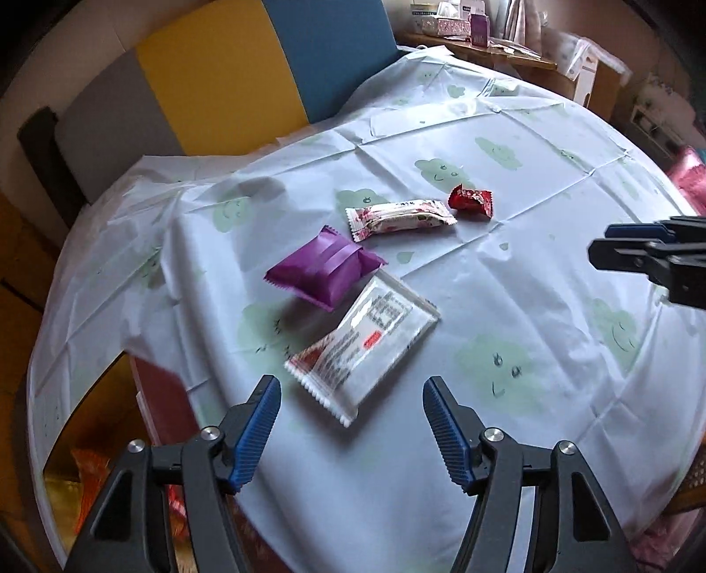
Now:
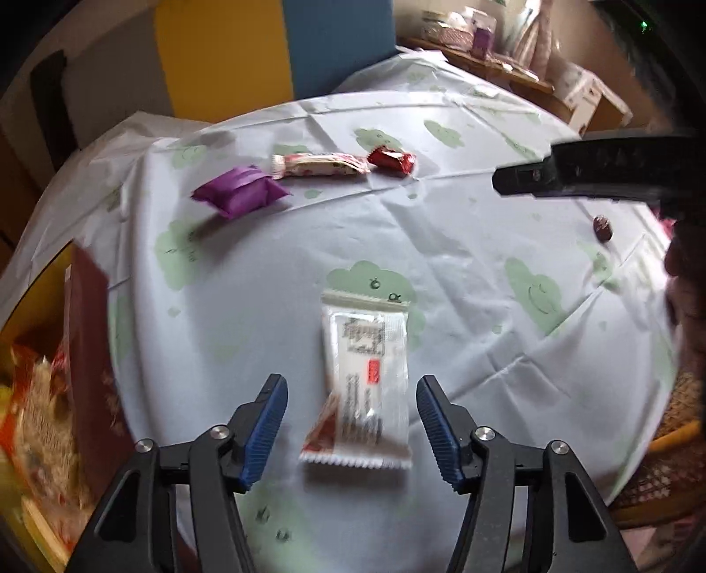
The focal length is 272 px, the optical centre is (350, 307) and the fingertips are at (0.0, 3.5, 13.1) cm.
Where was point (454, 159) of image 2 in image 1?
[520, 186]
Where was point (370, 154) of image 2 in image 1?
[449, 197]
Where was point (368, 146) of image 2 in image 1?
[437, 182]
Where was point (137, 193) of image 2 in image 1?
[185, 269]
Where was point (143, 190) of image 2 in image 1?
[191, 266]
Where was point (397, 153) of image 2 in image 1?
[476, 193]
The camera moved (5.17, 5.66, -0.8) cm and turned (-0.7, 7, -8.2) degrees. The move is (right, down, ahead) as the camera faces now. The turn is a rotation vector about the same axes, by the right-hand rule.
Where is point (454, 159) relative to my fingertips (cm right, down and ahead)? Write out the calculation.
In image 1: (520, 186)
Lens distortion: too large to triangulate
Depth by eye ≈ 24.1 cm
Right of the camera ≈ 11.0 cm
Down from the camera ≈ -15.7 cm
Offset = (right, down, depth) - fingertips = (11.0, -15.7, 24.1) - (0.0, 3.5, 13.1) = (11.0, -19.2, 11.0) cm
Is that point where the fingertips would close? no
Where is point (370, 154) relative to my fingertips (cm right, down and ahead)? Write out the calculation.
In image 1: (449, 197)
Lens distortion: too large to triangulate
Depth by eye ≈ 21.5 cm
Right of the camera ≈ 1.8 cm
Down from the camera ≈ -13.7 cm
Offset = (right, down, depth) - fingertips = (1.8, -13.7, 21.5) - (0.0, 3.5, 13.1) = (1.8, -17.2, 8.4) cm
Is that point where the fingertips would close? no
